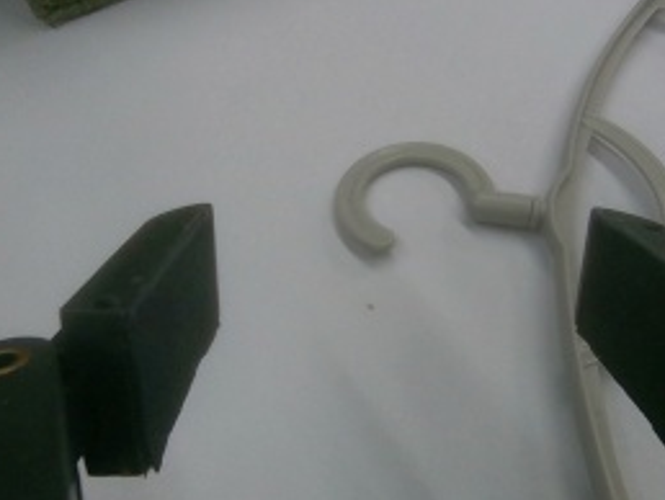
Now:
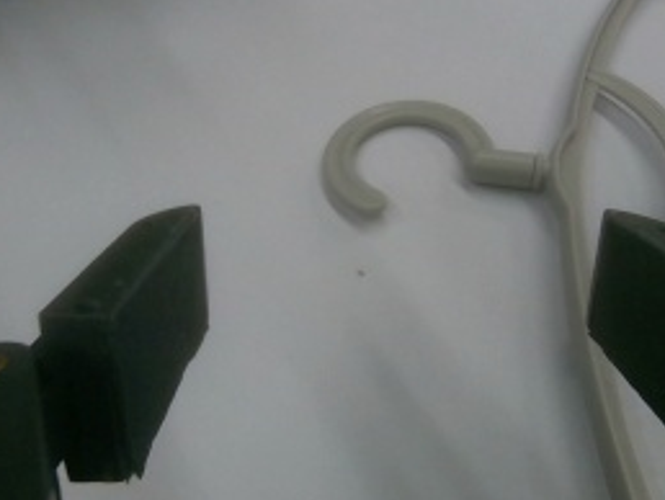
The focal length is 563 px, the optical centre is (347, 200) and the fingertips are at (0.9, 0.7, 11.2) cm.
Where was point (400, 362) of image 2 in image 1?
[405, 389]
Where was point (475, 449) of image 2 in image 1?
[474, 470]
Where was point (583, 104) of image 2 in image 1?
[578, 147]
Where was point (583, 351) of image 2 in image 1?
[576, 383]
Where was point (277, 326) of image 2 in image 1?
[289, 353]
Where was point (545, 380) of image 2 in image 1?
[540, 408]
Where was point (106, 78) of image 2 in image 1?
[129, 115]
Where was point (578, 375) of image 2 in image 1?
[572, 405]
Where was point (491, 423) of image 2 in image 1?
[489, 447]
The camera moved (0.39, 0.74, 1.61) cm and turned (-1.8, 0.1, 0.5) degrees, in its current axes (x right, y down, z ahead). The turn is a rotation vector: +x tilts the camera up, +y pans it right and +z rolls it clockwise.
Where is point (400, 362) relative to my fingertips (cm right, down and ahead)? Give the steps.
In image 1: (405, 389)
Lens distortion: small
Corrected for the turn = (405, 389) rotated by (1.8, -0.1, -0.5) degrees = (405, 369)
Parallax in y = 369 - 362 = 7 px, too small to triangulate
Estimated depth: about 17.4 cm
Right of the camera = (x - centre x) * depth / focal length = (400 - 347) * 17.4 / 563 = 1.6 cm
Down from the camera = (y - centre y) * depth / focal length = (362 - 200) * 17.4 / 563 = 5.0 cm
From the fingertips = (right, down, depth) - fingertips = (1.6, 5.0, 17.4) - (0.9, 0.7, 11.2) = (0.7, 4.3, 6.2) cm
Between the fingers? no
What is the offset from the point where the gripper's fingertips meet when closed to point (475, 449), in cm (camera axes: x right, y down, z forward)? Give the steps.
In image 1: (474, 470)
Lens distortion: small
Corrected for the turn = (474, 470) rotated by (1.8, -0.1, -0.5) degrees = (473, 447)
Parallax in x = 473 - 475 = -2 px, too small to triangulate
Estimated depth: about 15.7 cm
Right of the camera = (x - centre x) * depth / focal length = (475 - 347) * 15.7 / 563 = 3.6 cm
Down from the camera = (y - centre y) * depth / focal length = (449 - 200) * 15.7 / 563 = 6.9 cm
From the fingertips = (right, down, depth) - fingertips = (3.6, 6.9, 15.7) - (0.9, 0.7, 11.2) = (2.7, 6.2, 4.5) cm
Between the fingers? no
